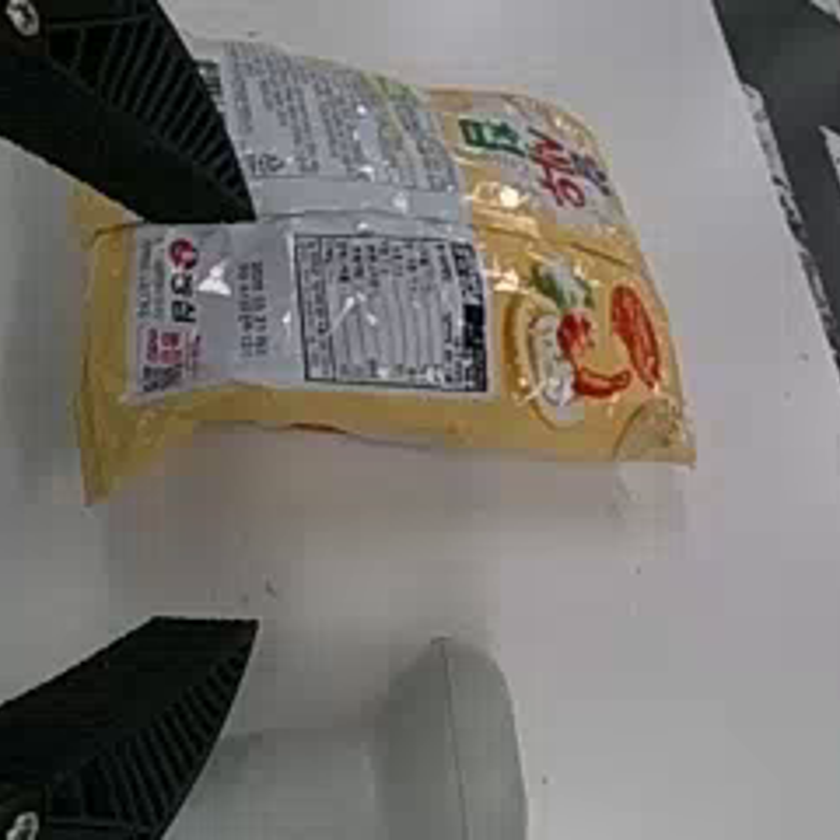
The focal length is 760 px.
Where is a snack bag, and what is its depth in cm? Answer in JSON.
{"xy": [425, 306], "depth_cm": 25.7}
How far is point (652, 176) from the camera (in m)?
0.483
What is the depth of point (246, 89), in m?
0.261
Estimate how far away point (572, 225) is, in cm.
31.6
